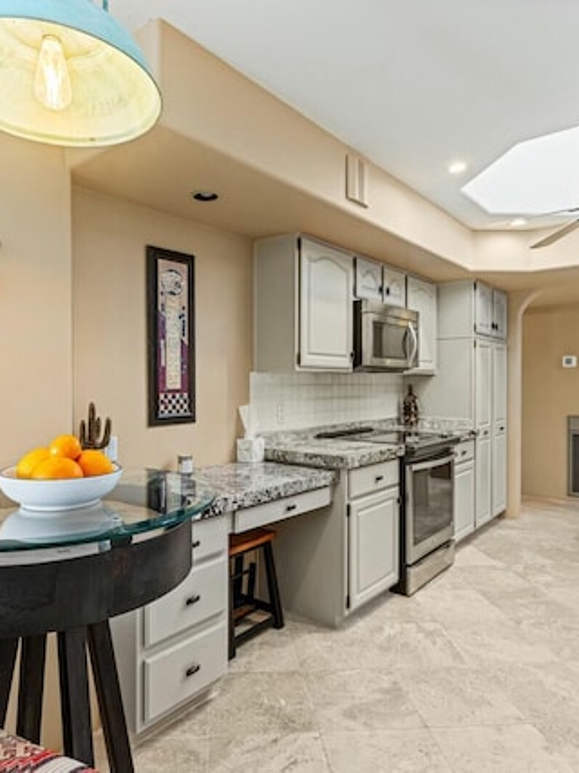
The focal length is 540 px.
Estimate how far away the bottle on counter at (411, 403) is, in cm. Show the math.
Endpoints: (409, 383), (411, 427)
True size ≈ 38.3 cm
Apparent size = √((411 − 409)² + (427 − 383)²) = 44 px
Distance = focal length × true size ÷ apparent size = 540 × 38.3 ÷ 44 = 470.0 cm
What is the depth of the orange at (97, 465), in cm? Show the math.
Endpoints: (77, 463), (114, 463)
True size ≈ 8.8 cm
Apparent size = 114 − 77 = 37 px
Distance = focal length × true size ÷ apparent size = 540 × 8.8 ÷ 37 = 128.4 cm
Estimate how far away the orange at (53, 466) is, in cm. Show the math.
Endpoints: (30, 475), (83, 475)
True size ≈ 12.0 cm
Apparent size = 83 − 30 = 53 px
Distance = focal length × true size ÷ apparent size = 540 × 12.0 ÷ 53 = 122.3 cm
